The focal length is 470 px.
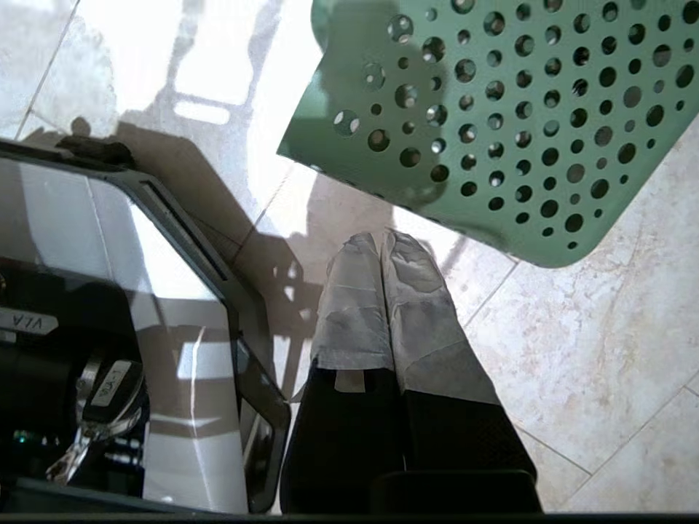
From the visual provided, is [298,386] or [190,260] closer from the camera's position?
[190,260]

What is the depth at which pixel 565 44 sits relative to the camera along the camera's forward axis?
0.371 meters

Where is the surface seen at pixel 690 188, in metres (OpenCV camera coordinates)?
(0.467, -0.101, 0.646)

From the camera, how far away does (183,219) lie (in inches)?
18.85

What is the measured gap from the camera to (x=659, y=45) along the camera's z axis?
1.248ft

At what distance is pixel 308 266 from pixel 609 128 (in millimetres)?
420

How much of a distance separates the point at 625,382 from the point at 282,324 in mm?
542

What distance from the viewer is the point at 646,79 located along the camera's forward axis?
1.277 ft

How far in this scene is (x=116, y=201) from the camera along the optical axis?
0.407m

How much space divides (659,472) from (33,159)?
0.984 m

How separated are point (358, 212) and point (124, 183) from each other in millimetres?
334

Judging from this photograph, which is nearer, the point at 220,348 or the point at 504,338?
the point at 220,348

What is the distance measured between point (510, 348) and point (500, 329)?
38mm

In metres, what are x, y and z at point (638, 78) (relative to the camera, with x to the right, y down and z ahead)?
(0.238, -0.151, 0.388)

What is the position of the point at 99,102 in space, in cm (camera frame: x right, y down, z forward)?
(-33.8, -21.6, 62.6)

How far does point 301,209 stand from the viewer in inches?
26.21

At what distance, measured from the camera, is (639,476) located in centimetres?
78.6

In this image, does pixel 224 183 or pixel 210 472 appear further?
pixel 224 183

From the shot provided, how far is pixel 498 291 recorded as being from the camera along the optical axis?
698mm

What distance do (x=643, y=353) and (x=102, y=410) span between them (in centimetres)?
74.1

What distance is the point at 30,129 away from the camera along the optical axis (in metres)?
0.637
